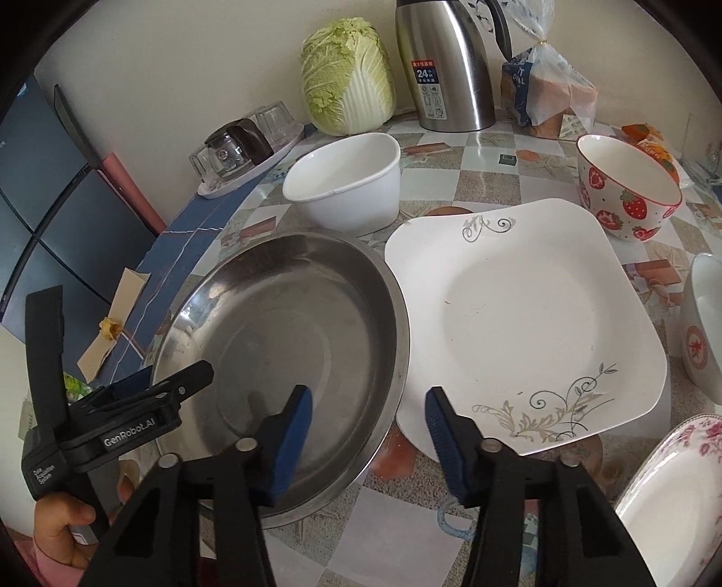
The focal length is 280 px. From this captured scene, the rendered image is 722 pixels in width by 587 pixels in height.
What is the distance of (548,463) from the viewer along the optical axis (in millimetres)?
64

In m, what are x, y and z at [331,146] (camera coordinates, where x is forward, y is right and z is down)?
(0.245, -0.035, -0.177)

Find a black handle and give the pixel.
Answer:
[499, 28]

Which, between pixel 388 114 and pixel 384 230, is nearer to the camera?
pixel 384 230

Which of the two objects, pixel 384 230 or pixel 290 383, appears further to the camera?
pixel 384 230

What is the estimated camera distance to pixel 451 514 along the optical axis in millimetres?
113

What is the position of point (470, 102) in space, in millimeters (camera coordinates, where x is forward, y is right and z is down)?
(271, 143, -294)

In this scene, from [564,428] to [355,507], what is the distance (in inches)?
4.65

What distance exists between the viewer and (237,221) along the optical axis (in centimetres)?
34.2

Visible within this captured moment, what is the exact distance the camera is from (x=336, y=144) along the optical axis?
244mm

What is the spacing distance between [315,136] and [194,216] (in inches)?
10.93

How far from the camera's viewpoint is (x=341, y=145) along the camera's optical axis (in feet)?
0.802

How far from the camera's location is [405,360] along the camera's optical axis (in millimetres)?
135

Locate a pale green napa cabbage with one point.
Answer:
[347, 75]

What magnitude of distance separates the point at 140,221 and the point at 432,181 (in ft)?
4.820

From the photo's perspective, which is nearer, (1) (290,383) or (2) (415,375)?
(2) (415,375)

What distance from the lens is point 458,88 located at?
10.05 inches

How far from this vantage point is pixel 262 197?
0.354m

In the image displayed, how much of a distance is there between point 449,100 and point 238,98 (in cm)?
53.1
